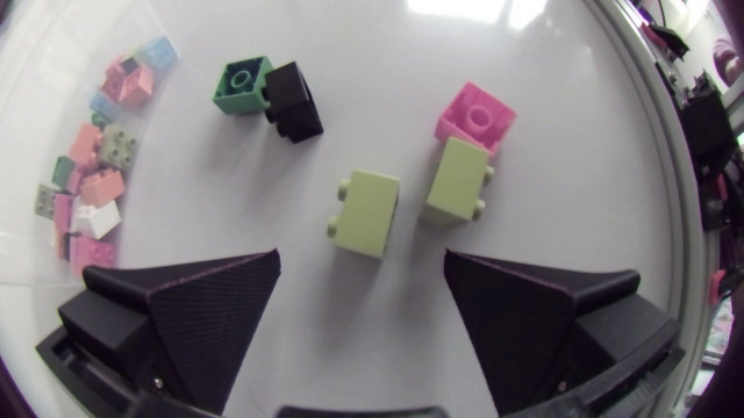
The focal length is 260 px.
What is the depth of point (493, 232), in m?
0.121
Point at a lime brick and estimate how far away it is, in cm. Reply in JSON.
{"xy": [366, 209], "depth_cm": 9.9}
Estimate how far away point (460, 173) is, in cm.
10.0
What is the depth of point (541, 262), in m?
0.112
